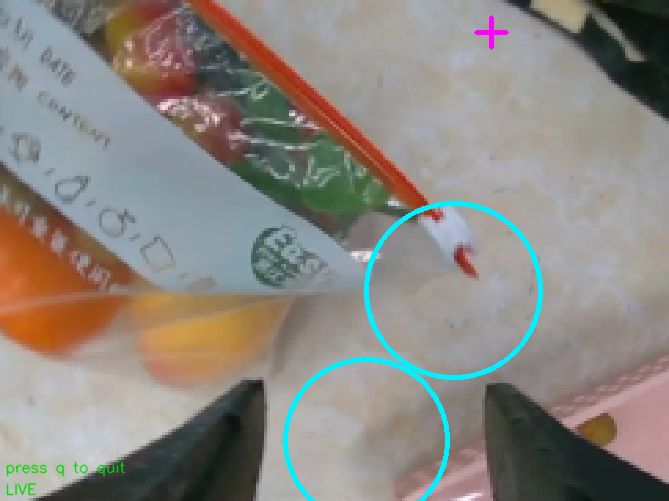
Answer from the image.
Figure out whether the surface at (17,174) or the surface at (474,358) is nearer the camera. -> The surface at (17,174)
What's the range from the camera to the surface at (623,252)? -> 39.0 centimetres
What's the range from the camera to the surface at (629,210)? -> 39.5 centimetres
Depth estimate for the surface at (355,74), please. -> 40.1 centimetres
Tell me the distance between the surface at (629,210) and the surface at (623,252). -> 2.8 centimetres
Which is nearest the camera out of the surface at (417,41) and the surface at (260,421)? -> The surface at (260,421)
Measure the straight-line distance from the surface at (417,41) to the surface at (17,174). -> 27.3 centimetres
